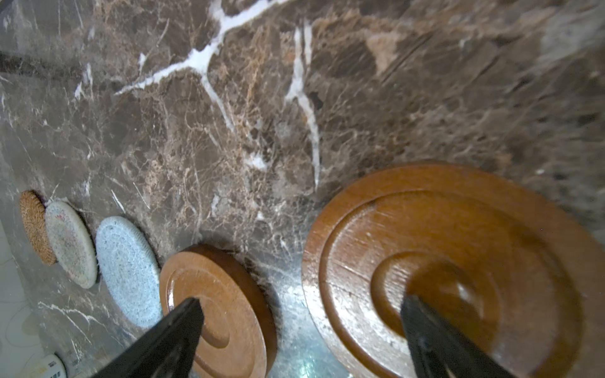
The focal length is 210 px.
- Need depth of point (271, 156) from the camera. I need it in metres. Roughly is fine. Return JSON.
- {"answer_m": 0.12}
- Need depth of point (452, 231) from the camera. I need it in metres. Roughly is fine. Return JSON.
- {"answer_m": 0.08}
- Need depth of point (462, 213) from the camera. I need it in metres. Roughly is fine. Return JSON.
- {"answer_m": 0.08}
